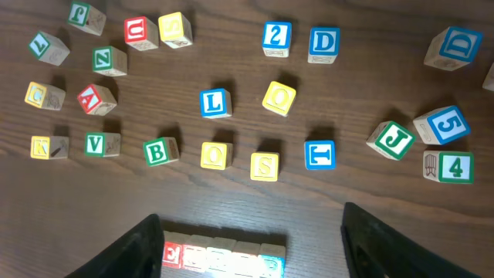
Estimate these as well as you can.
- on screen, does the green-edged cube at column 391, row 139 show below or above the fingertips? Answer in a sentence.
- The green-edged cube at column 391, row 139 appears above the fingertips in the photo.
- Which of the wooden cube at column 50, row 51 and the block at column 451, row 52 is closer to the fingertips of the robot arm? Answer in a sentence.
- Of the two candidates, the wooden cube at column 50, row 51 and the block at column 451, row 52, the one nearest the TCP is the block.
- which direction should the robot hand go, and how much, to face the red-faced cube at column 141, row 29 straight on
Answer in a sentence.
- To aim the arm at the red-faced cube at column 141, row 29, jog it 12.9 centimeters to the left and 6.5 centimeters up.
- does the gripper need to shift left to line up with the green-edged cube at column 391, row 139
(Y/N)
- N
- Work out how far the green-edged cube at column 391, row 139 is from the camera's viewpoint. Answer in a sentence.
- The z-distance from the camera to the green-edged cube at column 391, row 139 is 25.3 centimeters.
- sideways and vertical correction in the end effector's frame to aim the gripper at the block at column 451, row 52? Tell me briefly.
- Shift 20.2 centimeters to the right and 4.6 centimeters up.
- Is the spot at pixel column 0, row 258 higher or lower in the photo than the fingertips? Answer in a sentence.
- The spot at pixel column 0, row 258 is lower in the photo.
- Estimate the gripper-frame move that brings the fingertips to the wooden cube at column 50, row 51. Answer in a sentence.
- Go 26.9 centimeters to the left, 3.8 centimeters up and 28.6 centimeters forward.
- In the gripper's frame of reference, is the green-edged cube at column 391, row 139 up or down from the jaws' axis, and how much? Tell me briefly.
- Go 3.5 centimeters down.
